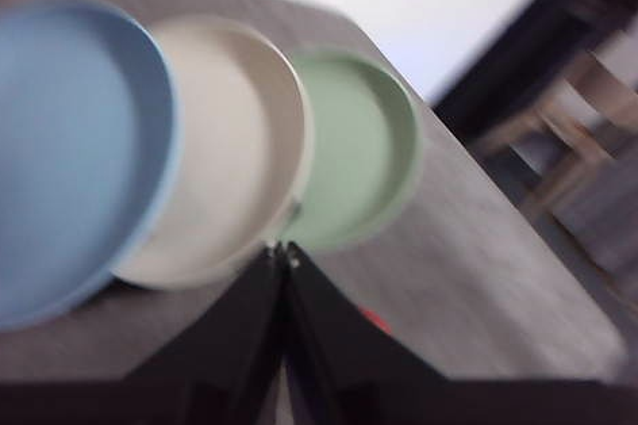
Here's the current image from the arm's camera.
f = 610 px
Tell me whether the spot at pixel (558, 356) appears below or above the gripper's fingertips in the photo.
below
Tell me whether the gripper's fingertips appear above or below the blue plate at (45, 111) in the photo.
below
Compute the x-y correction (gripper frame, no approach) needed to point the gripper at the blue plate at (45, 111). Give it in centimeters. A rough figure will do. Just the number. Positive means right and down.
[-15, 5]
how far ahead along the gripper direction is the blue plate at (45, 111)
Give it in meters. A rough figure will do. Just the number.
0.25
